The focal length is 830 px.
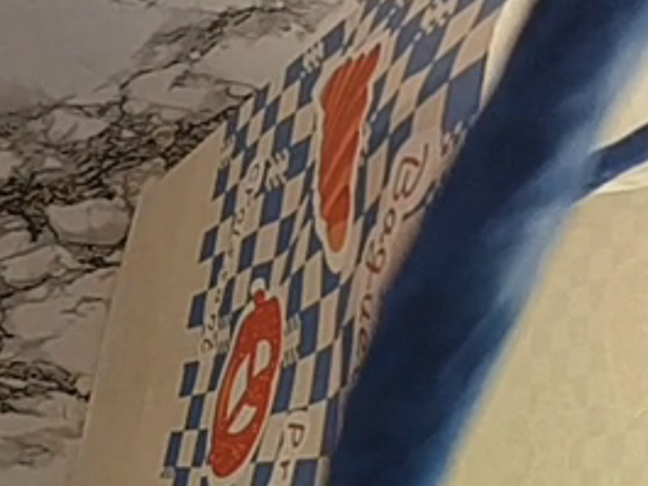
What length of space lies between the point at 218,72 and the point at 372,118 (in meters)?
0.268

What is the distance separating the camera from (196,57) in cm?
42.3

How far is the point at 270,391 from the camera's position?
0.177m

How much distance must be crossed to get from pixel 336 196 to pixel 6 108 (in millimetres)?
250

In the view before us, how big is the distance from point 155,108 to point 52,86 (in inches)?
2.10

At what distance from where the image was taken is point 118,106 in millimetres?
396

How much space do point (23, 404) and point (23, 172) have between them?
4.24 inches

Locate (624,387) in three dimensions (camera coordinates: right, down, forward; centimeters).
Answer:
(9.3, 4.5, 24.3)

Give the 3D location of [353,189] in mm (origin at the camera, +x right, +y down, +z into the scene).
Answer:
(6, -11, 171)

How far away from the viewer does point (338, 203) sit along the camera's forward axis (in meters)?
0.175

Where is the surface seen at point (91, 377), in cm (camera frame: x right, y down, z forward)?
(-10.3, 6.1, 35.6)

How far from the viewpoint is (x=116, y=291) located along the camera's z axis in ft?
1.207

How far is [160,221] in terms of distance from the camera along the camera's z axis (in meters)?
0.328

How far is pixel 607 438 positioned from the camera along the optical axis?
0.244m

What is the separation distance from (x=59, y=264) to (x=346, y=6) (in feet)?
0.766

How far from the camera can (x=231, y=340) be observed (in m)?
0.210

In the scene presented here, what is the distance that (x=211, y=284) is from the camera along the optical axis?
9.51 inches
